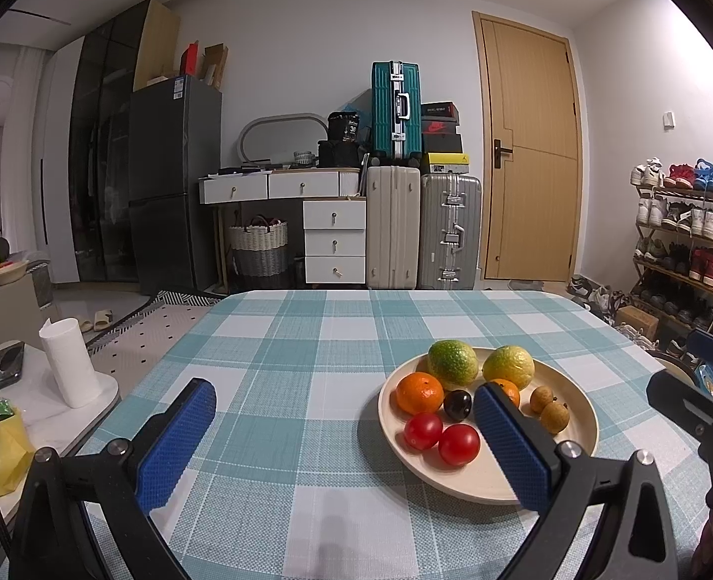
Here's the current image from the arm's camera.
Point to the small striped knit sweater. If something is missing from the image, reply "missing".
missing
how far point x=598, y=198 from the teal-and-white checked tablecloth at x=276, y=428
Report lengths in centimeters. Roughly is fine. Don't use digits. If something is missing from the image, reply "missing".
Three hundred twenty-nine centimetres
